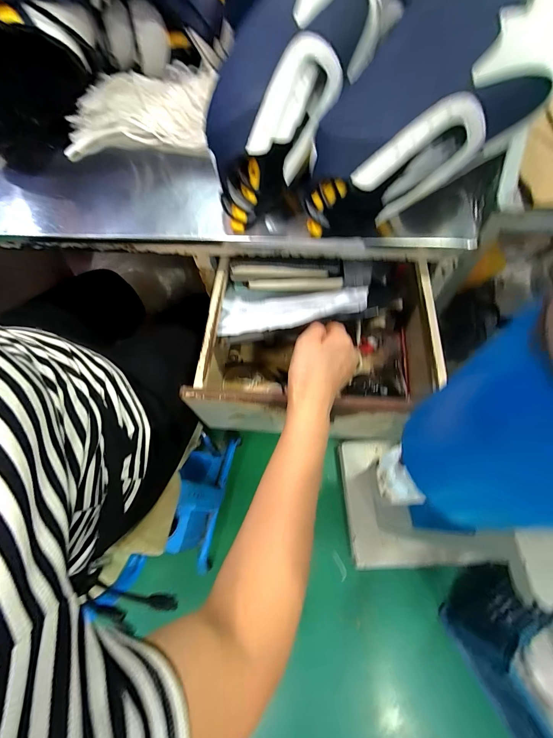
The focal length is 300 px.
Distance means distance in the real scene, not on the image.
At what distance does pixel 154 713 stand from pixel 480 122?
1.668ft

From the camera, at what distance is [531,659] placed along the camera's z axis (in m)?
0.66

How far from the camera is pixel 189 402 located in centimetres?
36.7

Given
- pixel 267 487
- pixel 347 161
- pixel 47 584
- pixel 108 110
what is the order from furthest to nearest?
pixel 108 110 > pixel 347 161 > pixel 267 487 > pixel 47 584

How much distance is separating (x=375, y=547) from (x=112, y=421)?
840 millimetres

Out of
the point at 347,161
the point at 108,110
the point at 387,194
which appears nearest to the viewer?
the point at 347,161

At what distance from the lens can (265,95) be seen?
323 millimetres

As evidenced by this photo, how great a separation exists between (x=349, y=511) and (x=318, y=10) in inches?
41.04

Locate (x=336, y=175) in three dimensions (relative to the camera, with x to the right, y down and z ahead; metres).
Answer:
(0.066, -0.213, 0.334)

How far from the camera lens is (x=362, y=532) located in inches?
35.40

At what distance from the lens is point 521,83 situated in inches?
10.41

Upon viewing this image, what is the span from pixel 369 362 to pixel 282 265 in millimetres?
212

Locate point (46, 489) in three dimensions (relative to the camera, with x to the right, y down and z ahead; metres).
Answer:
(-0.134, 0.070, 0.177)

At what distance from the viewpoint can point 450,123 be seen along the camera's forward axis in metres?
0.29

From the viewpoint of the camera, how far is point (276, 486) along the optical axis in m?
0.28

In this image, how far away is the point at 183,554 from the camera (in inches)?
33.06

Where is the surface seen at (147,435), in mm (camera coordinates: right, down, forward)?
(-167, 86, 395)

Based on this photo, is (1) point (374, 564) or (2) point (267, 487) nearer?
(2) point (267, 487)

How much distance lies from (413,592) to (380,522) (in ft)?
0.81

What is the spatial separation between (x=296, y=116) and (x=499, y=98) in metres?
0.20

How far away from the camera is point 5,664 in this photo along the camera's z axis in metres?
0.13

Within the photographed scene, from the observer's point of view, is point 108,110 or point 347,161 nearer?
point 347,161

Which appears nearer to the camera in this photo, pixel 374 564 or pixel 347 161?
pixel 347 161
